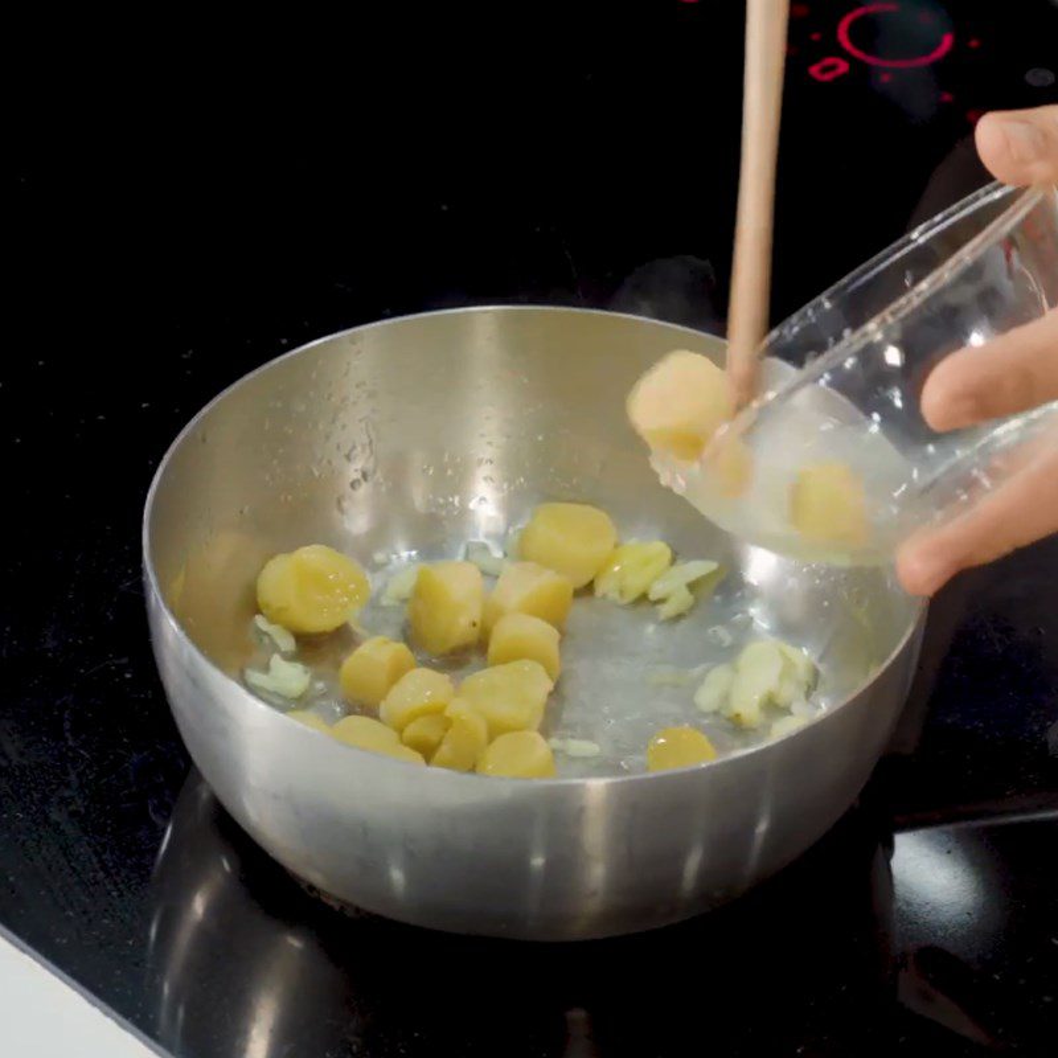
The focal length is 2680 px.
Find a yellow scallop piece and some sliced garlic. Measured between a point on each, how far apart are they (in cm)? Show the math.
Yellow scallop piece: pixel (311, 590), depth ≈ 69.3 cm
Sliced garlic: pixel (680, 577), depth ≈ 72.4 cm
Difference in the image plane ≈ 9.7 cm
Depth difference = 72.4 − 69.3 = 3.1 cm
Distance = √(difference in the image plane² + depth difference²) = √(9.7² + 3.1²) = 10.2 cm
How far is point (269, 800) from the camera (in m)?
0.589
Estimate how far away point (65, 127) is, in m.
0.876
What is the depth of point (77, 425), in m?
0.763
